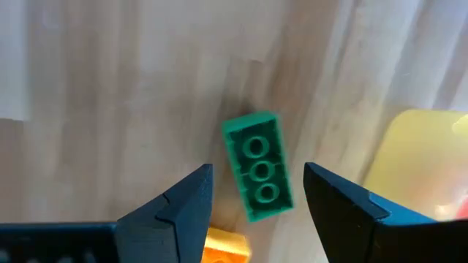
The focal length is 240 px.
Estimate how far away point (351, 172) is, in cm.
18.7
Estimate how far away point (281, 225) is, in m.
0.19
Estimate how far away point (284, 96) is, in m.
0.16
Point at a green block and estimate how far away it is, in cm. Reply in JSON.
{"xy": [259, 179], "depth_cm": 14.3}
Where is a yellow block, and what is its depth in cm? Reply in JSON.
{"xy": [228, 245], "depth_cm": 15.7}
